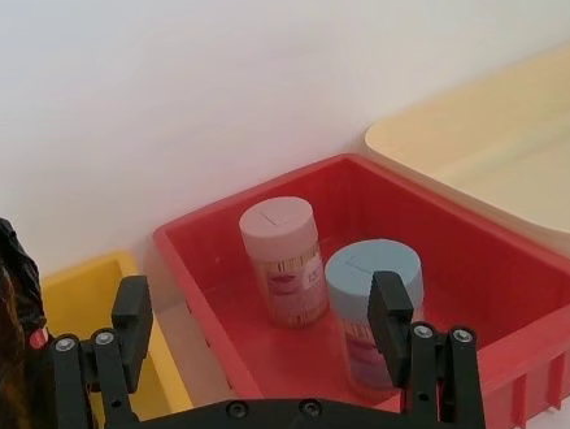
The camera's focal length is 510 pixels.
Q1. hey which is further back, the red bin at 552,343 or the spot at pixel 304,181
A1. spot at pixel 304,181

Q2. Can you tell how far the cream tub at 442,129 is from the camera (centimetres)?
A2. 49.8

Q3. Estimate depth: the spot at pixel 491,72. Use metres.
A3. 0.516

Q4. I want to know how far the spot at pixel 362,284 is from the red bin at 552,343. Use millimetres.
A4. 89

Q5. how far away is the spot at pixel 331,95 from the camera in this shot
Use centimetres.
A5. 44.4

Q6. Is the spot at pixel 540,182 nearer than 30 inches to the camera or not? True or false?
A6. true

